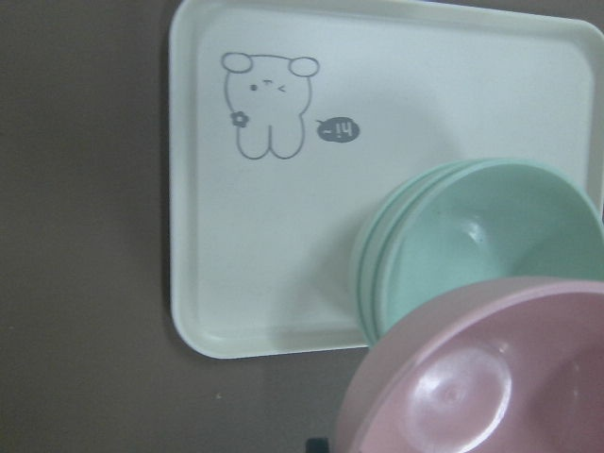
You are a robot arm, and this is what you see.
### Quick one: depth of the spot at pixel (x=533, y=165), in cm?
24.3

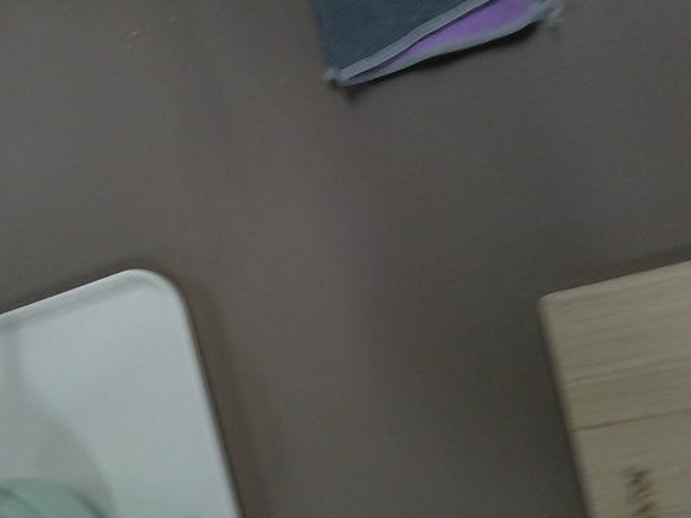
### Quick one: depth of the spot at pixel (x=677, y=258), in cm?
31.1

